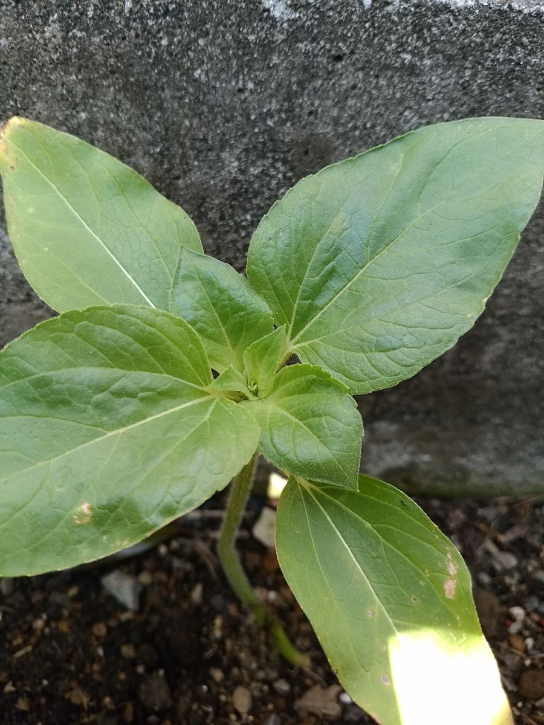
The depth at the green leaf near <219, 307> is 0.254 metres.
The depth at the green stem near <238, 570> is 0.352 metres.
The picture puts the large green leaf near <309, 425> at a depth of 0.238 metres.
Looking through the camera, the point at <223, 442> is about 0.233 metres away.
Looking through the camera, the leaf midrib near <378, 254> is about 0.259 metres away.
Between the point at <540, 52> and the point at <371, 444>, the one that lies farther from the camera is the point at <371, 444>.
